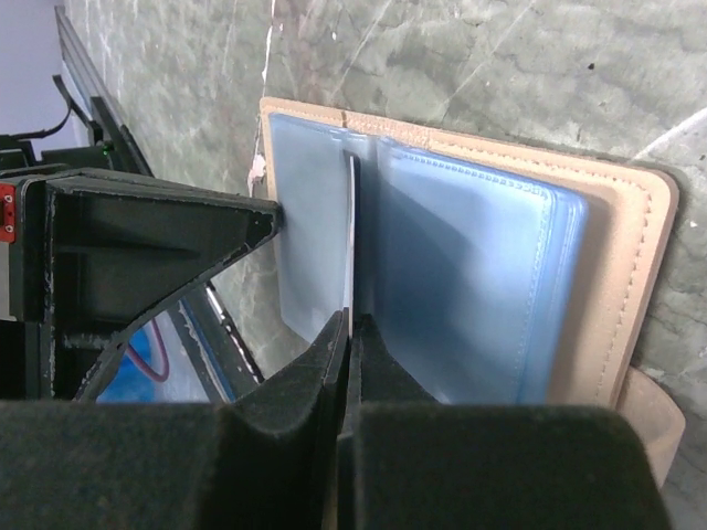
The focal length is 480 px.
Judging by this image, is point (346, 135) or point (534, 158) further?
point (346, 135)

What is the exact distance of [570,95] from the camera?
0.096 m

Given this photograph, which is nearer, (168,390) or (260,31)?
(260,31)

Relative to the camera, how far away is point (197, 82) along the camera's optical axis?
10.65 inches

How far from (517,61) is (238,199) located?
12.3 cm

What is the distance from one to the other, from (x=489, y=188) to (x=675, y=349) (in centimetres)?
5.0

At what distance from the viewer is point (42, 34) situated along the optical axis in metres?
0.619

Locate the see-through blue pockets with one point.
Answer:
[471, 266]

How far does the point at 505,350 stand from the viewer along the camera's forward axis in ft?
0.382

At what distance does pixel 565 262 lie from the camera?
0.097 m

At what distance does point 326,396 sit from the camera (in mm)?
83

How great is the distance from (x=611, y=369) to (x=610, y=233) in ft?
0.095

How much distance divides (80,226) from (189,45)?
0.444 feet

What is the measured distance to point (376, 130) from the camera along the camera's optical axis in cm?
14.4

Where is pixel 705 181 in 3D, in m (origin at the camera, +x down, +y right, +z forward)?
(-0.014, 0.061, 0.080)

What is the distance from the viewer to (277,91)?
0.645 feet

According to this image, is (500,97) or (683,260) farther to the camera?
(500,97)

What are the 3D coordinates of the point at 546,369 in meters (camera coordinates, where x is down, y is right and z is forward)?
(0.024, 0.044, 0.107)
